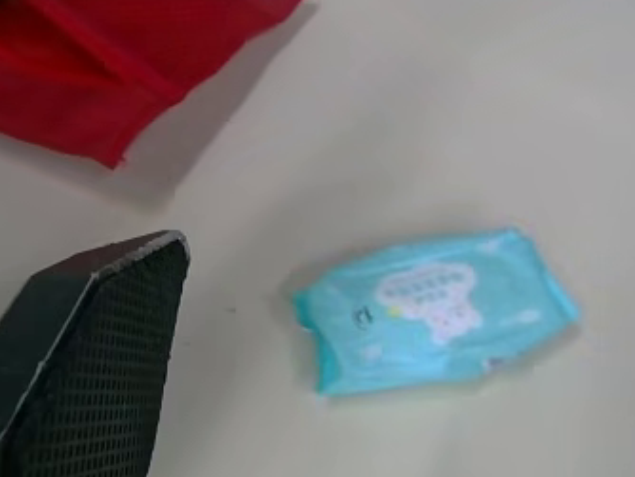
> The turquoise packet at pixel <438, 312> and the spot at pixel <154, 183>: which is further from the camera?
the spot at pixel <154, 183>
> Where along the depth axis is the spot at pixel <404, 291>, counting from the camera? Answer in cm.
25.9 centimetres
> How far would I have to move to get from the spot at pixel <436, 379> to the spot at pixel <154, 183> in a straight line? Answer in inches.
5.4 inches
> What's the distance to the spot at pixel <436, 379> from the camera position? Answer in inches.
10.0 inches
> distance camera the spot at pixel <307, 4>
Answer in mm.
399 millimetres
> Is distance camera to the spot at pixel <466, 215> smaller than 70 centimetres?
yep
